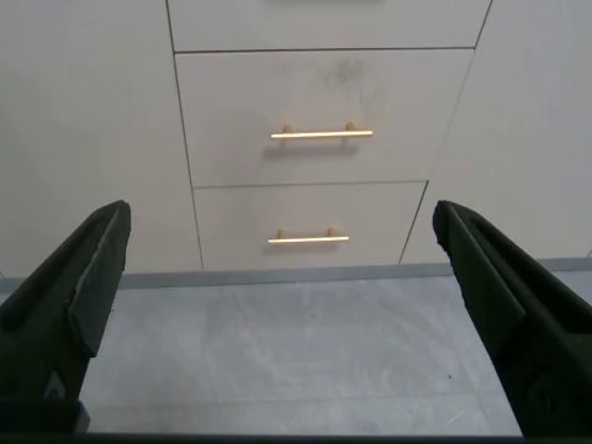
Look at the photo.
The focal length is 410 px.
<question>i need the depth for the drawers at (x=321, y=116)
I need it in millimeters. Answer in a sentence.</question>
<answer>The z-distance from the camera to the drawers at (x=321, y=116) is 635 mm.</answer>
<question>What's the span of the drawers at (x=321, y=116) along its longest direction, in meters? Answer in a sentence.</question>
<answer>The longest visible dimension of the drawers at (x=321, y=116) is 0.424 m.</answer>
